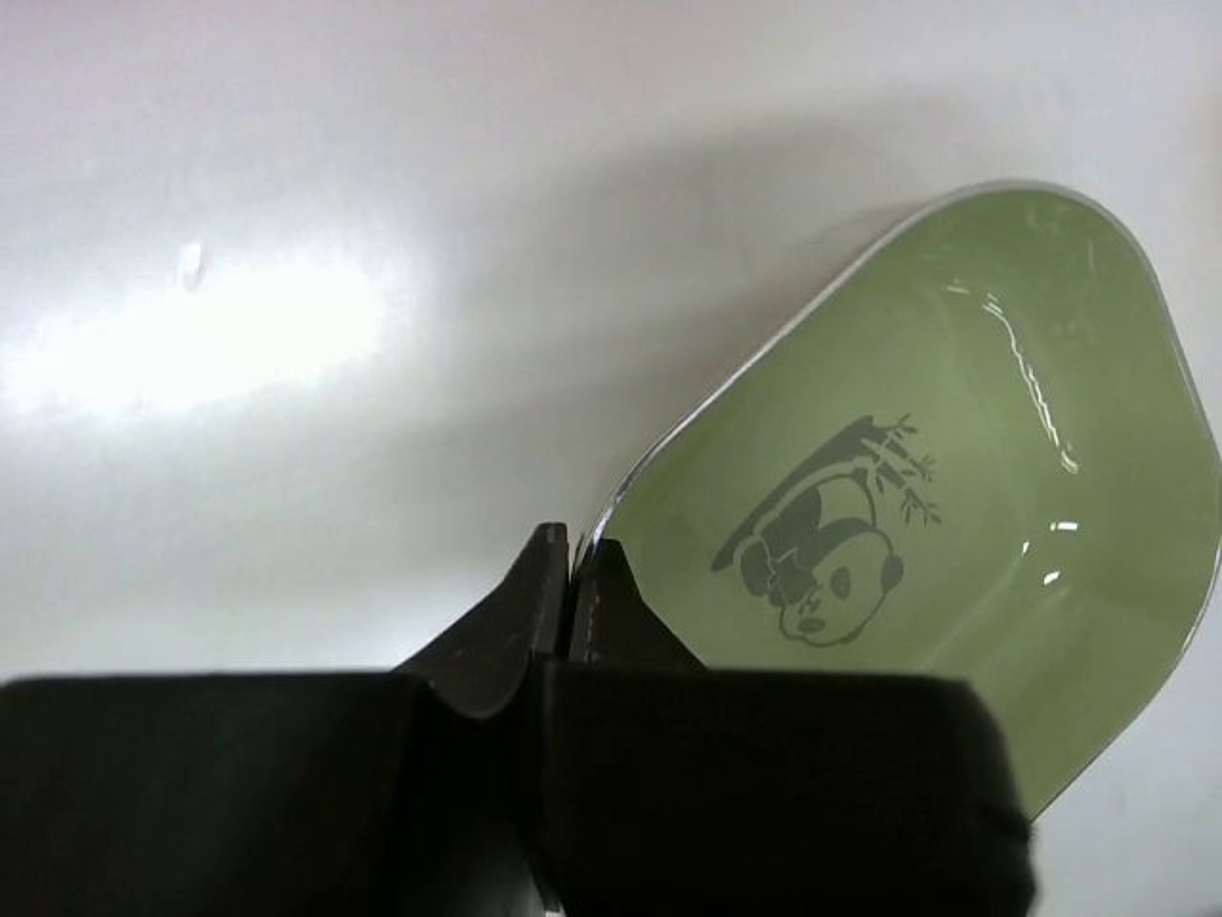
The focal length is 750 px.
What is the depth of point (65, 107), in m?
0.14
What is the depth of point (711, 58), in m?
0.16
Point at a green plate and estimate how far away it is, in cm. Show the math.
Location: (957, 476)
Edges: (791, 323), (1157, 689)
Apparent span = √((1157 - 791)² + (689 - 323)²) = 518 px
True span ≈ 13.0 cm
Depth = focal length × true span / apparent span = 750 × 13.0 / 518 = 18.8 cm
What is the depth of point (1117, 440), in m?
0.18
